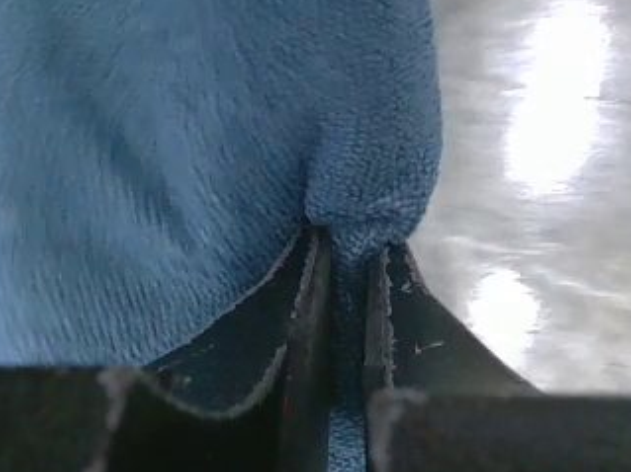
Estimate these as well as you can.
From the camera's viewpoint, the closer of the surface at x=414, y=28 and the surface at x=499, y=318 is the surface at x=414, y=28.
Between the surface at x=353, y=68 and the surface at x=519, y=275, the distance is 6 centimetres.
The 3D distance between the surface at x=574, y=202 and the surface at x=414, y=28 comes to 5 centimetres.
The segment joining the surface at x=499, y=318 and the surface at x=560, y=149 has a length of 4 centimetres.
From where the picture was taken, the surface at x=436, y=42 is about 14 centimetres away.
